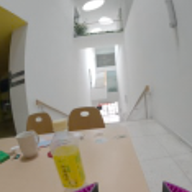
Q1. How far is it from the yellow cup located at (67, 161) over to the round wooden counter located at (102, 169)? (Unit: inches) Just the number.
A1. 5.7

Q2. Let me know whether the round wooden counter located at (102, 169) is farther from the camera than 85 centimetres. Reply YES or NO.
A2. NO

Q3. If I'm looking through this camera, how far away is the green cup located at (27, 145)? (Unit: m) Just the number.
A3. 0.505

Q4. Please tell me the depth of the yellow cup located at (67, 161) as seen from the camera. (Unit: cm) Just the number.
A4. 26.6

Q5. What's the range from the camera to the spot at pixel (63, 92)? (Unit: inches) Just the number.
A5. 219.5

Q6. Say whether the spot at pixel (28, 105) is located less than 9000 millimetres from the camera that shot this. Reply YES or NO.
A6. YES

